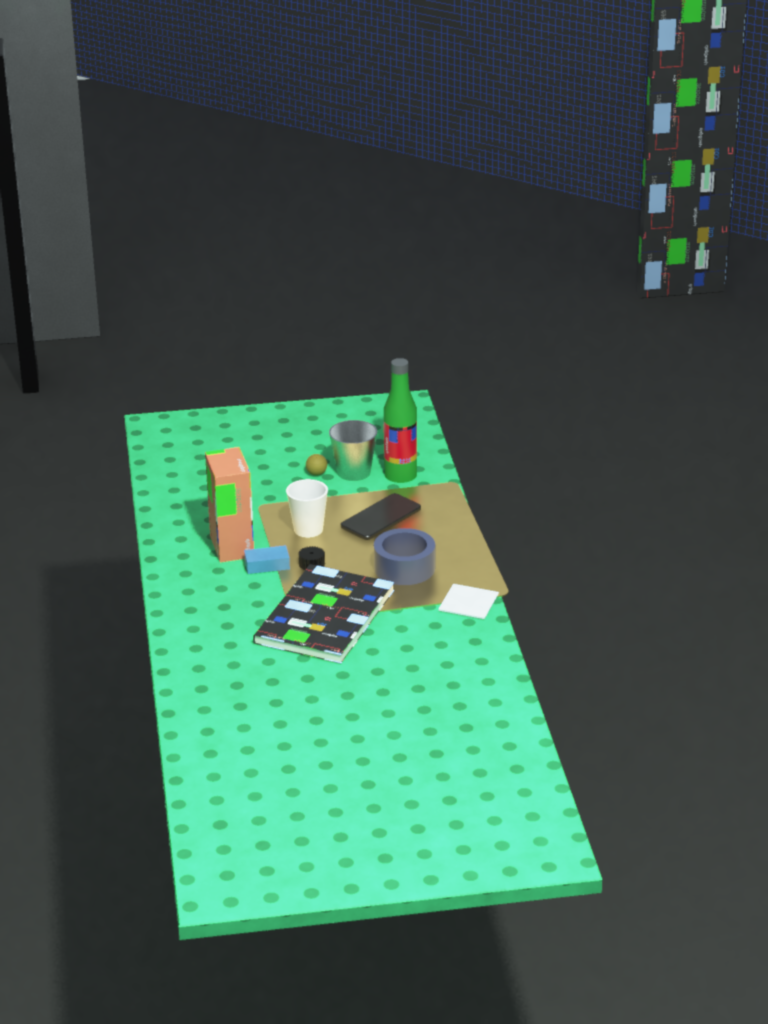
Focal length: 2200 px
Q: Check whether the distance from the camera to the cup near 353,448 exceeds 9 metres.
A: no
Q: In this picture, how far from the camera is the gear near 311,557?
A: 3.74 metres.
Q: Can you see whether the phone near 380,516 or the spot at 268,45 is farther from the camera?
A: The spot at 268,45, it's more distant.
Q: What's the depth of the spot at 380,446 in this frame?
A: 4.11 metres, roughly.
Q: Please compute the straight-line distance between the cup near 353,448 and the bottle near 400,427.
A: Around 0.09 metres.
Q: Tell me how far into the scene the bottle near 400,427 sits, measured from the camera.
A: About 3.94 metres.
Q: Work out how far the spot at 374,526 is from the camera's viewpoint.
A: Around 3.85 metres.
